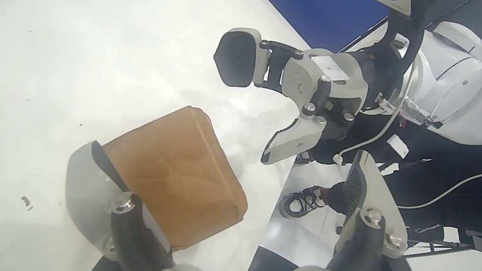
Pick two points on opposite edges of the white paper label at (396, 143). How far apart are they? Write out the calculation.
Real size ~ 2.4 cm
Endpoints: (390, 137), (407, 154)
Size in the image = sqrt((407 - 390)**2 + (154 - 137)**2) = 24 px
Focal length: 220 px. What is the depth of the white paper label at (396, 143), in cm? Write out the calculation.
Distance = focal length * real size / size in the image = 220 * 2.4 / 24 = 22.0 cm
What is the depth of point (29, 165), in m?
0.172
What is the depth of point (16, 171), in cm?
16.6
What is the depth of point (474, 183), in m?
0.520
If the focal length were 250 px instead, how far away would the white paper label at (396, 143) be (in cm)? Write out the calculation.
Distance = focal length * real size / size in the image = 250 * 2.4 / 24 = 25.0 cm
